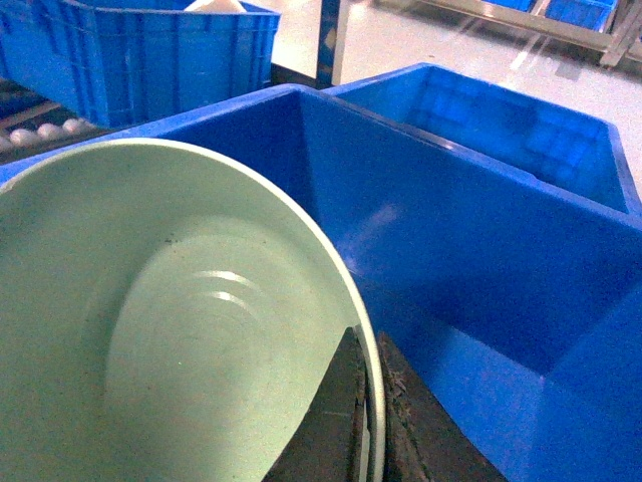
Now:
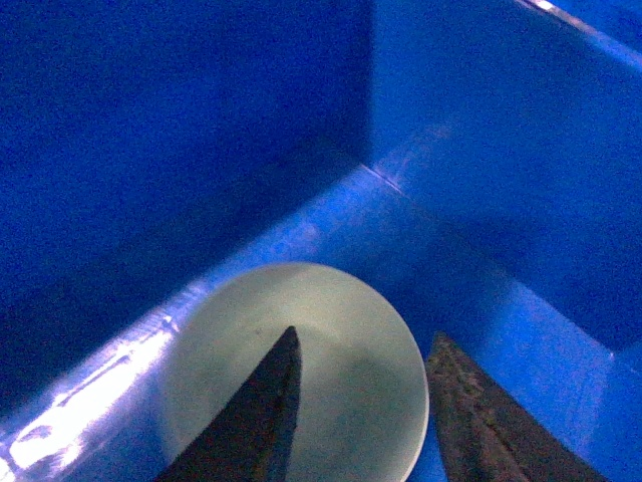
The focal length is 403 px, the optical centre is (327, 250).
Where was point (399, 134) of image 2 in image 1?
[342, 226]
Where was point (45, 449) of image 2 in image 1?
out of view
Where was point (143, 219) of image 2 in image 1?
hidden
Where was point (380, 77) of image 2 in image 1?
[320, 187]
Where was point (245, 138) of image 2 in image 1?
hidden
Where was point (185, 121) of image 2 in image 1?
hidden
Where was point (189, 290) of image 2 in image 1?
hidden
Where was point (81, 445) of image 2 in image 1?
out of view
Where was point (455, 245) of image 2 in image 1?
[401, 307]
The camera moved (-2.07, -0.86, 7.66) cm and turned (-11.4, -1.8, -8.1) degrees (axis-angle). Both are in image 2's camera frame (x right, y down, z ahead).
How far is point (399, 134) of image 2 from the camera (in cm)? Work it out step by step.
In image 1: (342, 226)
Lens distortion: small
Without the rotation = (342, 226) rotated by (11.4, 1.8, 8.1) degrees = (365, 147)
Disparity in x = 365 - 399 = -34 px
Pixels from centre = 365 - 327 = 38 px
Depth = (focal length * move right - pixels from centre * move ahead) / disparity = (403 * (-2.07) - 38 * 7.66) / (-34) = (-834.21 - 291.08) / (-34) = -1125.29 / (-34) = 33.1 cm
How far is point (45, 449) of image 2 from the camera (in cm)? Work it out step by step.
In image 1: out of view, so can't triangulate
Depth by eye: about 18.5 cm
